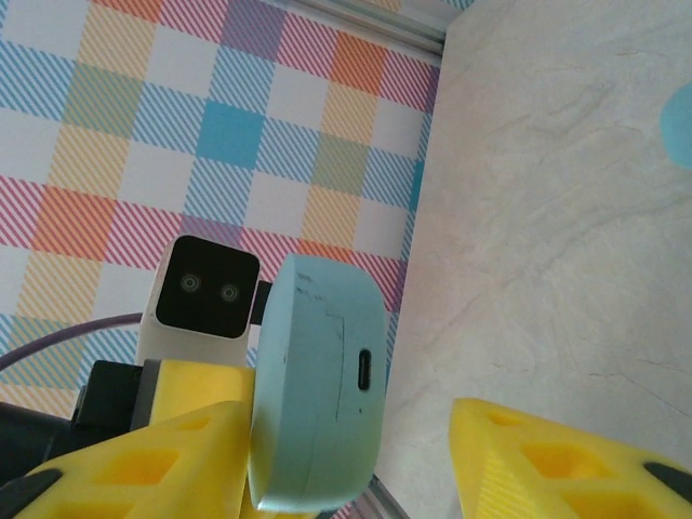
From where this photo was taken, how far away is the spot at pixel (149,309)?
0.182 metres
From where this photo was taken, how far away is the spot at pixel (187,466)?
0.064 metres
From where this photo was taken, how far away is the spot at pixel (269,497)?
0.085 metres
From where this photo was taken, how far away is the spot at pixel (506,188)?
0.461 metres
From where this photo was taken, how far away is the spot at pixel (617,130)?
0.339 metres
From where this photo was taken, how far away is the spot at pixel (184,123)?
0.615 metres
Compute the depth of the spot at pixel (211,465) in camera coordinates.
0.070 metres
